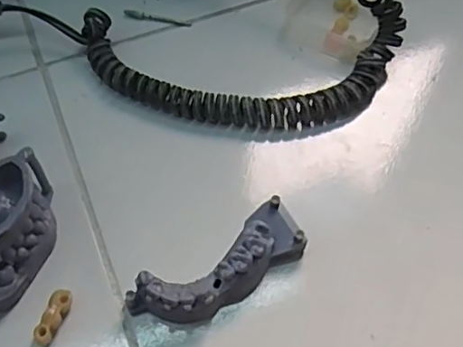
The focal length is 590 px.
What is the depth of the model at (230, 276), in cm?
27.5
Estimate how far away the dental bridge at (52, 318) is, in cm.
27.1
